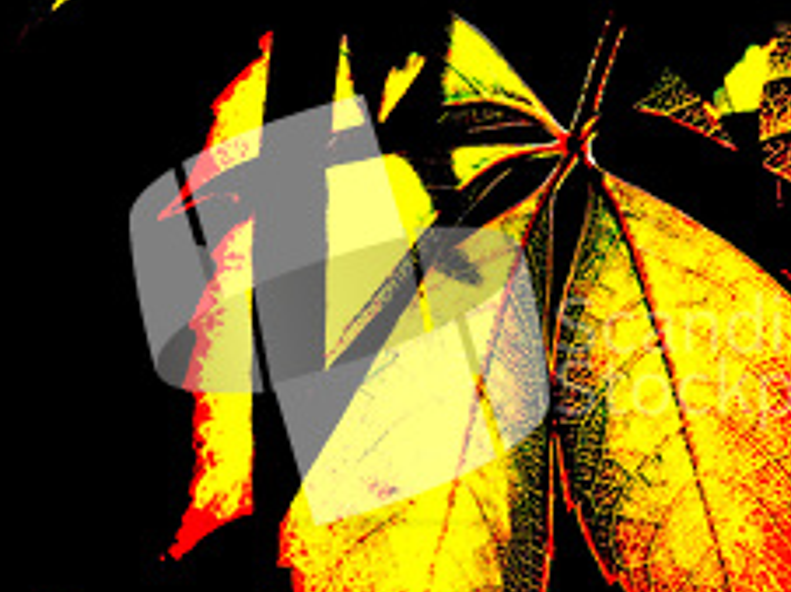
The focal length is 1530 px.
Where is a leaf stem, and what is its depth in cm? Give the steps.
Pixel: (596, 78)
Endpoints: (572, 148), (614, 15)
Span in pixels = √((614 − 572)² + (148 − 15)²) = 139 px
True span ≈ 2.2 cm
Depth = focal length × true span / span in pixels = 1530 × 2.2 / 139 = 24.2 cm
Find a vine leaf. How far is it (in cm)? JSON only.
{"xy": [705, 446], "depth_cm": 22.7}
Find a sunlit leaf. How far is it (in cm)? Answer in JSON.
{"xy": [435, 541], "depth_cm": 23.0}
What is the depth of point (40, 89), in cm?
26.0
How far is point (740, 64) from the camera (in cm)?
23.7
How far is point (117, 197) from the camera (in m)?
0.26
